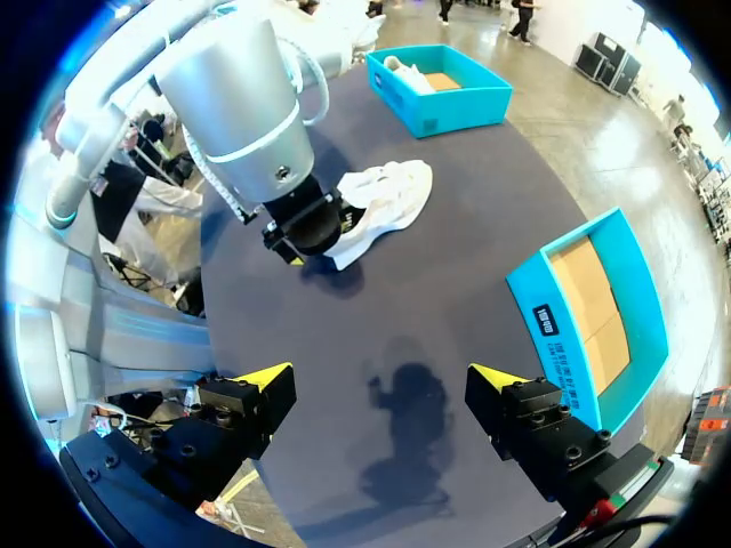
The point at 385,209 appears at a camera distance of 405 mm.
From where the picture was taken, the point at 340,355 is about 417 mm away.
When the point at 314,381 and the point at 235,123 are compared by distance to the camera, the closer is the point at 235,123.
The point at 395,348 is at a depth of 413 mm.
The point at 379,438 appears at a camera distance of 368 mm.
Seen from the camera, the point at 345,125 lies at a depth of 582 mm.
The real-world distance between the point at 379,438 and the point at 395,348 is approximately 175 mm.
The point at 340,355 and the point at 385,209 sit about 272 mm from each other.
